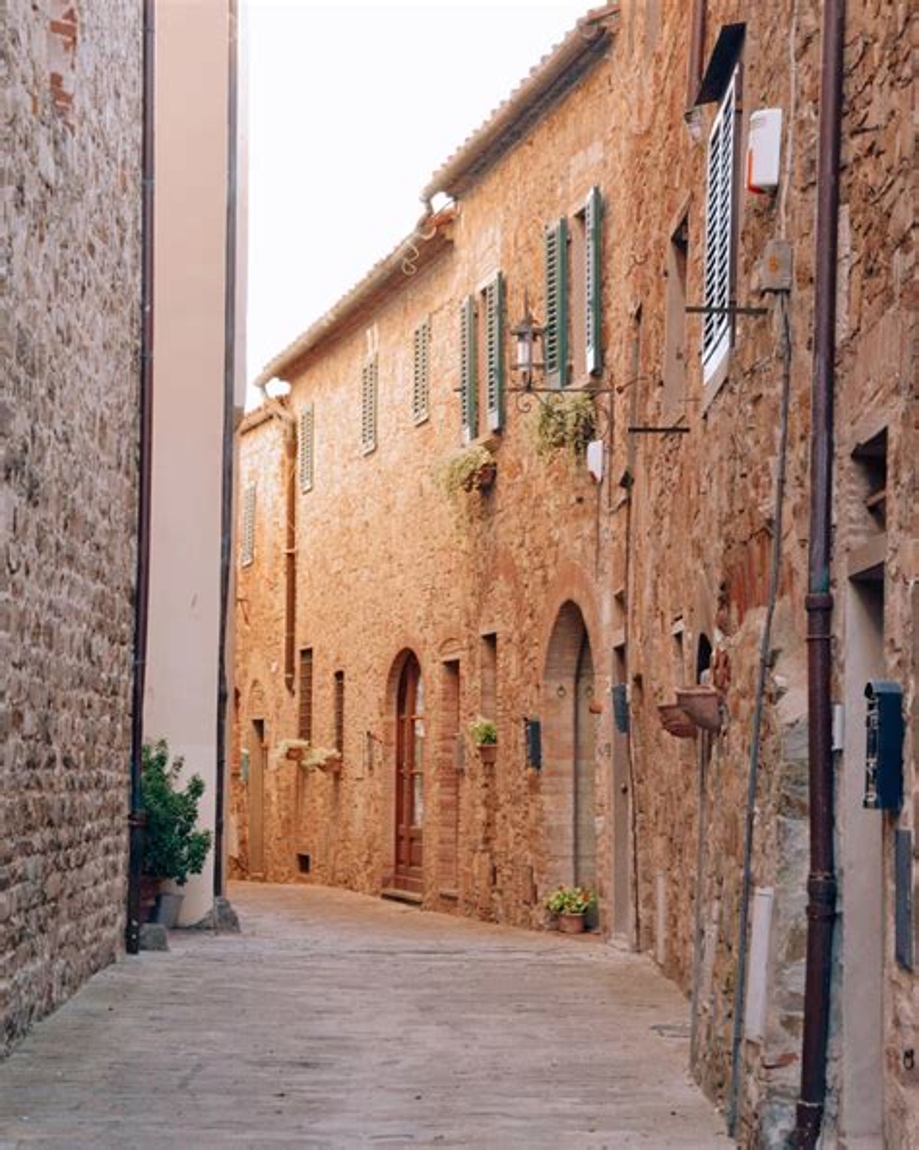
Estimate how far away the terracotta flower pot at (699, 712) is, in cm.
869.5
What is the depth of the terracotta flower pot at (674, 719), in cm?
1038.3
